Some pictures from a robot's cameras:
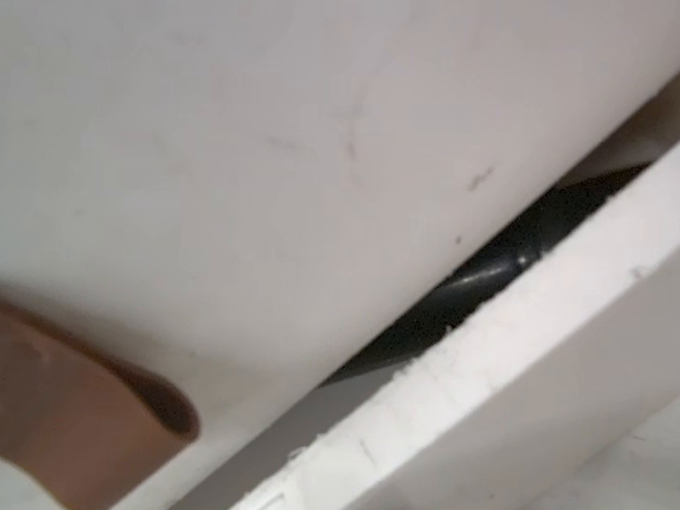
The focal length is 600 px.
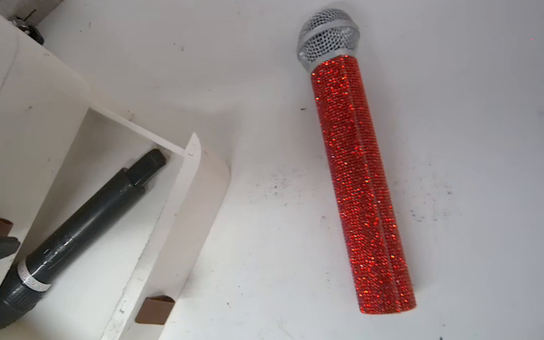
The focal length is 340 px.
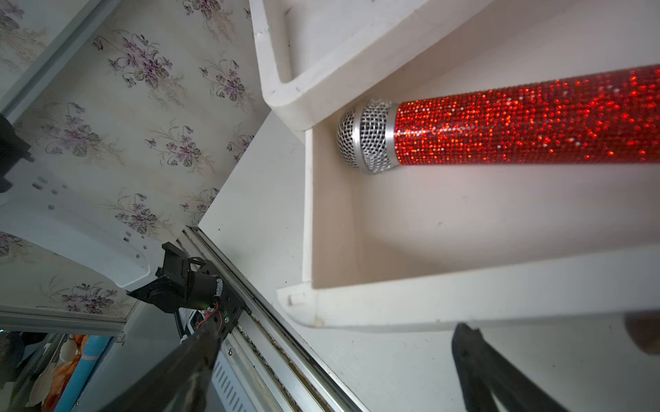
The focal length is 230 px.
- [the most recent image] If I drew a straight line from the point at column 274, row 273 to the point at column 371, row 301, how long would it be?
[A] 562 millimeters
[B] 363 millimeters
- B
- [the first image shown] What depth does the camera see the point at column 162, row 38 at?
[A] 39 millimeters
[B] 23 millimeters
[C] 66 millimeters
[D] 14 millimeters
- C
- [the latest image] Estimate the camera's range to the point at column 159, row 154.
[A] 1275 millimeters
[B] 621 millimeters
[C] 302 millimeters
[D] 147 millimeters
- B
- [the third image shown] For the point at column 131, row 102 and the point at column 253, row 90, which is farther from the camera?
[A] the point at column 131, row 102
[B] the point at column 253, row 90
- B
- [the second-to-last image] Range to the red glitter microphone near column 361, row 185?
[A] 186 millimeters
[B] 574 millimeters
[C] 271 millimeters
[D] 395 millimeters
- C
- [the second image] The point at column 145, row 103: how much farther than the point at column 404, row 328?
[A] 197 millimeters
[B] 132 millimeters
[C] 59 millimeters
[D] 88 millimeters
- D
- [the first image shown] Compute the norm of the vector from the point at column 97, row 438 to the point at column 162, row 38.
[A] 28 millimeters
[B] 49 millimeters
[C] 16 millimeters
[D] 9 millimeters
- B
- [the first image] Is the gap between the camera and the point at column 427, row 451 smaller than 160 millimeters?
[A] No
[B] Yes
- B
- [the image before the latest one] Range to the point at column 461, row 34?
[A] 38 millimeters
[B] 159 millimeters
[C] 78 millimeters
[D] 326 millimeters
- D
